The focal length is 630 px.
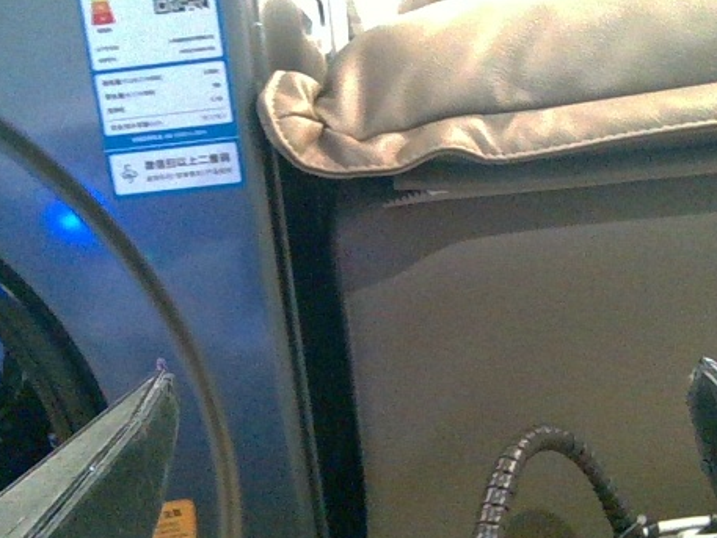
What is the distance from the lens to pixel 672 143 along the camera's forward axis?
312 mm

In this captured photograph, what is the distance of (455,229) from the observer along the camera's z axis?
34.3 cm

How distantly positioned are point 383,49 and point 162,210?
14.2cm

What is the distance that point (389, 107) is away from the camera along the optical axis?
0.31 m

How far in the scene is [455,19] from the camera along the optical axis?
32.5 cm

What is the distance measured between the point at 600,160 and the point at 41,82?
0.29 m

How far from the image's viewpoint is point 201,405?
0.35m

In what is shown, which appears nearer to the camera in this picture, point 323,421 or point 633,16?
point 633,16

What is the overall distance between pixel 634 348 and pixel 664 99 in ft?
0.46

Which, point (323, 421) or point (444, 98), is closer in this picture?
point (444, 98)

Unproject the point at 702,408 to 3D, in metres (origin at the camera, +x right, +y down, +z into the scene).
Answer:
(0.054, 0.022, 0.097)

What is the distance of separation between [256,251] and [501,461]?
0.16 meters

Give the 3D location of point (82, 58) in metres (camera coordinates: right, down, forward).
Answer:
(-0.132, -0.101, 0.294)

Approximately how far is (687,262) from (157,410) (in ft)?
1.07

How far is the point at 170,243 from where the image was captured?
322mm

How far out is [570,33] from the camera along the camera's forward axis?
314 mm

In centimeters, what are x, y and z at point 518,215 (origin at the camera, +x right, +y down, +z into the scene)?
(8.8, -2.9, 34.0)

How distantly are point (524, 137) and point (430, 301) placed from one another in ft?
0.34

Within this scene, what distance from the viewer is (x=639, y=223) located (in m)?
0.34

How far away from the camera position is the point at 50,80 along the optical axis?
29.7 centimetres

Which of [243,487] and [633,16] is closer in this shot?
[633,16]
